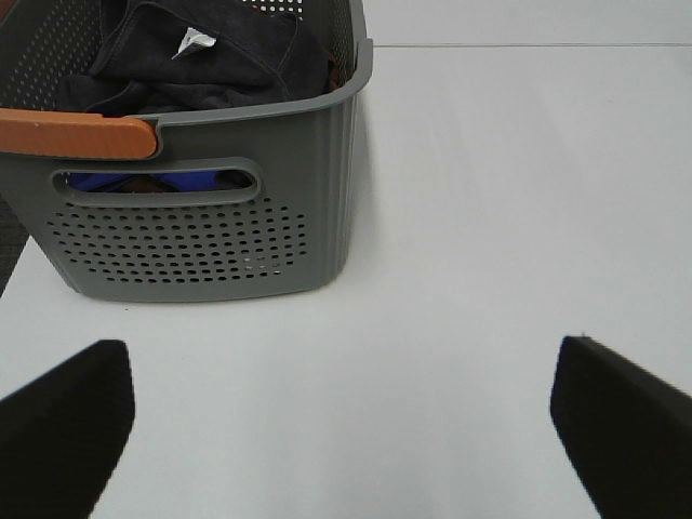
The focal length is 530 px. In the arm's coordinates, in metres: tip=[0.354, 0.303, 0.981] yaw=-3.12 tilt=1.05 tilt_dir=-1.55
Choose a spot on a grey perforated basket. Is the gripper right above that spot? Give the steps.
Grey perforated basket: pixel (196, 231)
Where the gripper would land: below the image
Error right in the image ~ -0.096 m
Error up in the image ~ 0.179 m
Image right, in the arm's axes = (cos(yaw), sin(yaw)) = (cos(-3.12), sin(-3.12)) = (-1.000, -0.022)
Image up, in the arm's axes = (-sin(yaw), cos(yaw)) = (0.022, -1.000)
Move = error right * image right + error up * image up = -0.096 * (-1.000, -0.022) + 0.179 * (0.022, -1.000) = (0.100, -0.177) m
Target = tip + move = (0.354, 0.303) + (0.100, -0.177) = (0.454, 0.126) m
Length of the move = sqrt(0.100**2 + (-0.177)**2) = 0.203 m
Lined up (within 0.02 m)? 0.203 >= 0.02, so no
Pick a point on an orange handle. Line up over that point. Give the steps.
Orange handle: pixel (76, 134)
Where the gripper would land: below the image
Error right in the image ~ -0.138 m
Error up in the image ~ 0.167 m
Image right, in the arm's axes = (cos(yaw), sin(yaw)) = (cos(-3.12), sin(-3.12)) = (-1.000, -0.022)
Image up, in the arm's axes = (-sin(yaw), cos(yaw)) = (0.022, -1.000)
Move = error right * image right + error up * image up = -0.138 * (-1.000, -0.022) + 0.167 * (0.022, -1.000) = (0.142, -0.164) m
Target = tip + move = (0.354, 0.303) + (0.142, -0.164) = (0.496, 0.139) m
Length of the move = sqrt(0.142**2 + (-0.164)**2) = 0.217 m
Lined up to begin with (within 0.02 m)? 0.217 >= 0.02, so no
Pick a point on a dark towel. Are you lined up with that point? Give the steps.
Dark towel: pixel (207, 60)
Where the gripper would land: below the image
Error right in the image ~ -0.113 m
Error up in the image ~ 0.354 m
Image right, in the arm's axes = (cos(yaw), sin(yaw)) = (cos(-3.12), sin(-3.12)) = (-1.000, -0.022)
Image up, in the arm's axes = (-sin(yaw), cos(yaw)) = (0.022, -1.000)
Move = error right * image right + error up * image up = -0.113 * (-1.000, -0.022) + 0.354 * (0.022, -1.000) = (0.121, -0.352) m
Target = tip + move = (0.354, 0.303) + (0.121, -0.352) = (0.475, -0.049) m
Length of the move = sqrt(0.121**2 + (-0.352)**2) = 0.372 m
Lined up (within 0.02 m)? 0.372 >= 0.02, so no
